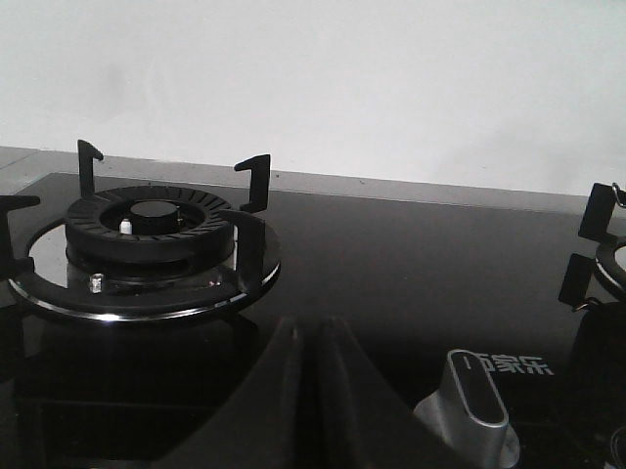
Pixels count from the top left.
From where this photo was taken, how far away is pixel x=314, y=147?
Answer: 58.3 centimeters from the camera.
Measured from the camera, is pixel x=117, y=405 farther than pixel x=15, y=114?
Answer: No
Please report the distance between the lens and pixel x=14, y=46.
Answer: Roughly 52.3 centimeters.
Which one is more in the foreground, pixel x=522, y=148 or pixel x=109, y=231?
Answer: Pixel x=109, y=231 sits closer.
